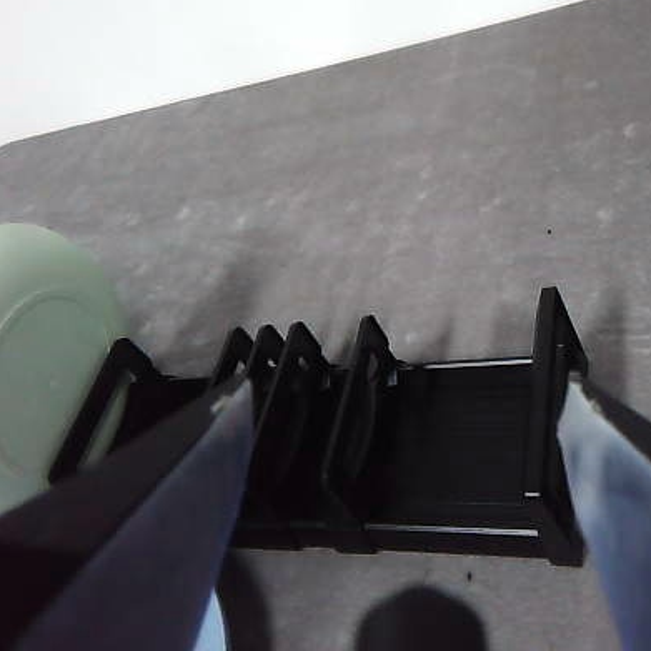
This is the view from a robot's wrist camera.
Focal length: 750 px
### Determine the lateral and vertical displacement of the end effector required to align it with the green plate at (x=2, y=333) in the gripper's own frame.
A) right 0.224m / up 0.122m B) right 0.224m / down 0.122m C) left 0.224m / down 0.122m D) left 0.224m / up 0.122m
C) left 0.224m / down 0.122m

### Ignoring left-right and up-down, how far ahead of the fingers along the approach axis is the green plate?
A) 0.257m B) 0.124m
A) 0.257m

